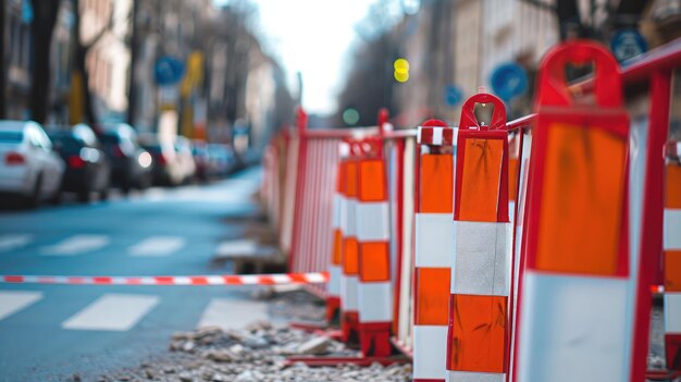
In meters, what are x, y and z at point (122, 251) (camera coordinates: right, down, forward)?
(-2.54, 0.71, 14.91)

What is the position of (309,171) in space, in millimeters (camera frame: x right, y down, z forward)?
(-288, -182, 11906)

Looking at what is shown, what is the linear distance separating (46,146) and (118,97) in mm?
45513

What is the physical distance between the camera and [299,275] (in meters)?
8.80

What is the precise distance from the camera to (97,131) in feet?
114

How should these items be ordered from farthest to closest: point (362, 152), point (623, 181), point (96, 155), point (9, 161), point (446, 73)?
point (446, 73)
point (96, 155)
point (9, 161)
point (362, 152)
point (623, 181)

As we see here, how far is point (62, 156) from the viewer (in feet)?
88.2

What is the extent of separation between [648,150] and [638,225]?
22 cm

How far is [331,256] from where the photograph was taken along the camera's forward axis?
33.1ft

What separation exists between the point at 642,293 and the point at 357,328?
4.64 metres

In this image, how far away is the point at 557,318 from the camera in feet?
10.2

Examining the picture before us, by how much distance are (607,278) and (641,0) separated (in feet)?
53.4

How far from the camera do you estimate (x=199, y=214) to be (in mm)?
25719

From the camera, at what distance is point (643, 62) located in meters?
3.48

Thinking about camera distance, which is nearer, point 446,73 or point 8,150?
point 8,150

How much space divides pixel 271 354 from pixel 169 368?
0.85m

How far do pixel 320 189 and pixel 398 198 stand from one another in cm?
400

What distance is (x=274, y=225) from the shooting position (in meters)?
19.9

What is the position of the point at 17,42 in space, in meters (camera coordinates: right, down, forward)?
(-12.37, -5.68, 49.19)

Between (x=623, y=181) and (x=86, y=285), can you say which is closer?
(x=623, y=181)

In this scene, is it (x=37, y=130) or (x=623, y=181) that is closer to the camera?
(x=623, y=181)

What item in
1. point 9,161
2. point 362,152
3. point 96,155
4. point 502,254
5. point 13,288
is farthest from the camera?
point 96,155

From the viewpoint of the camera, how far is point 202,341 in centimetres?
784
